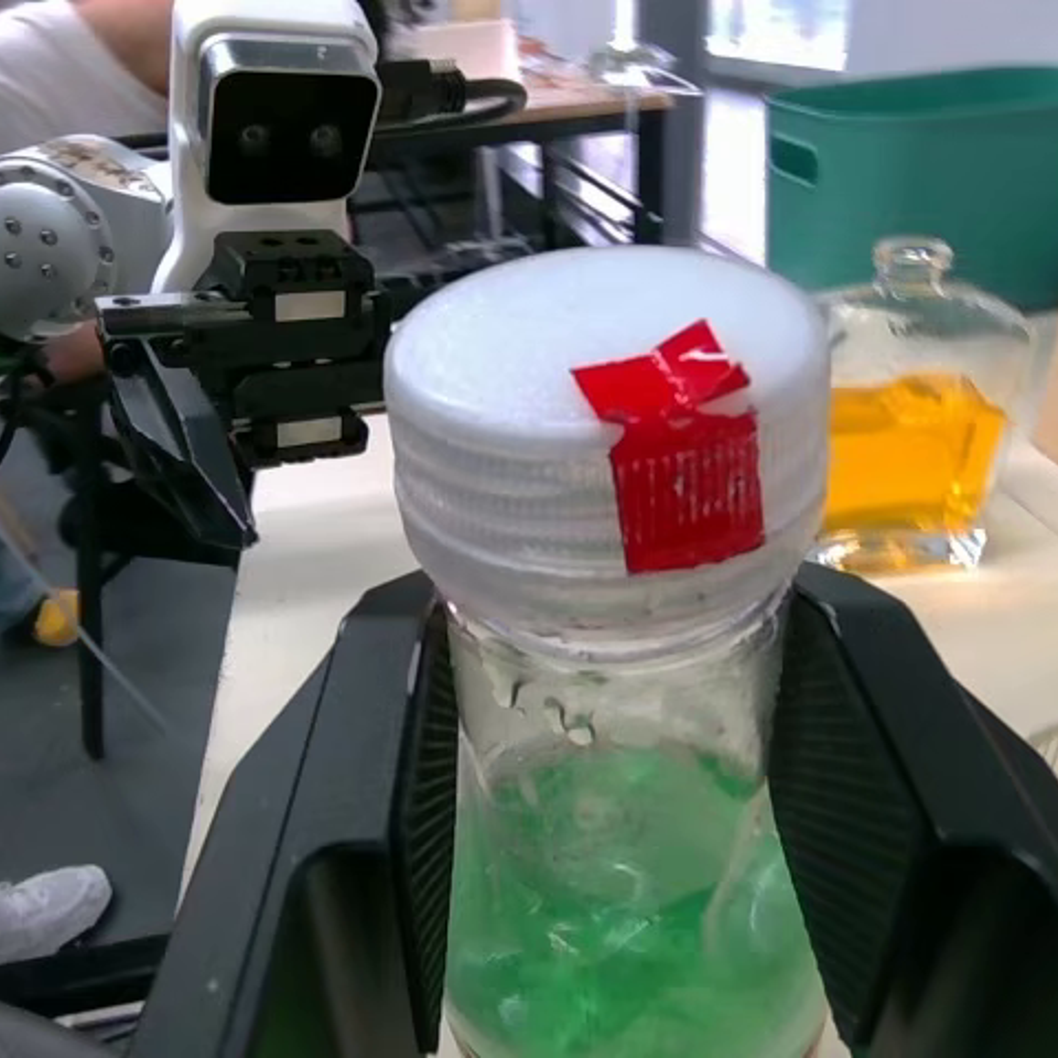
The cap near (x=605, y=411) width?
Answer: 3.4 centimeters
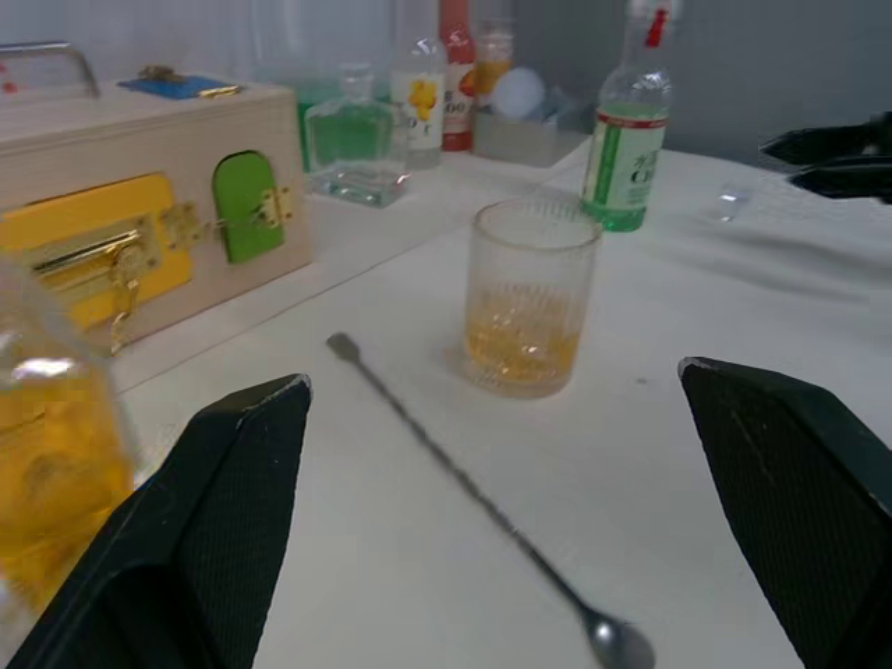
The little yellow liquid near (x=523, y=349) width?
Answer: 6.5 centimeters
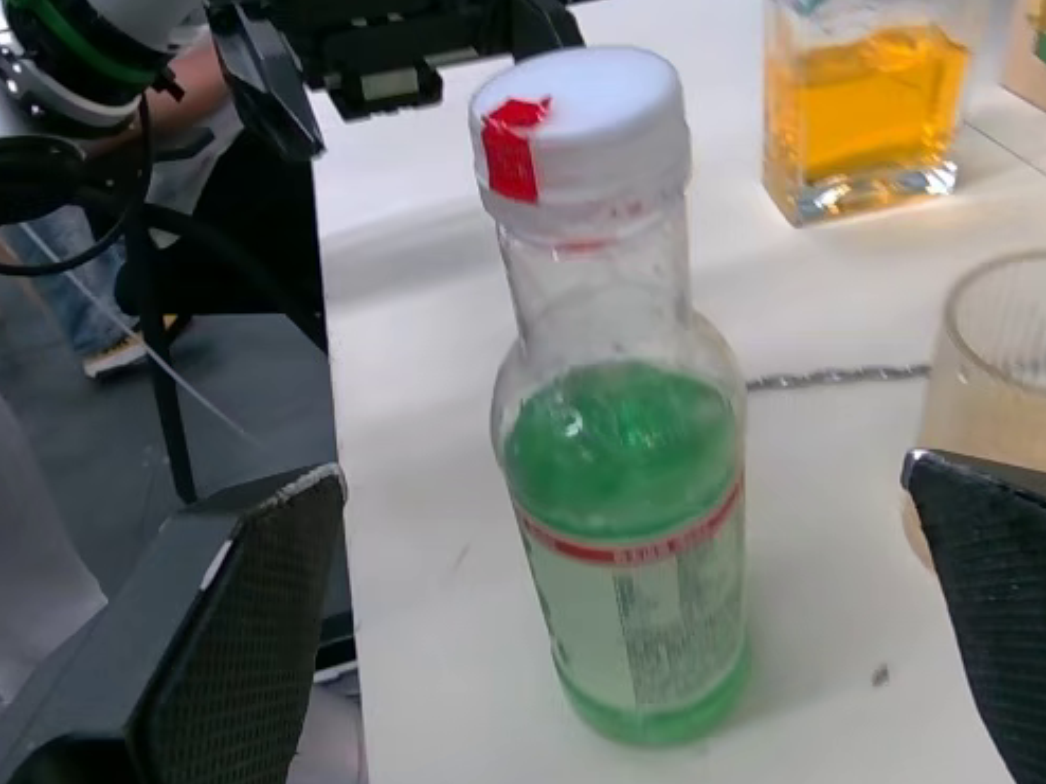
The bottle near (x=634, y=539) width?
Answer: 5.7 centimeters
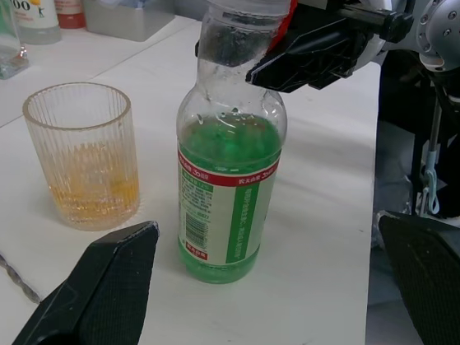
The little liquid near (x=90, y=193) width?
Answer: 6.4 centimeters
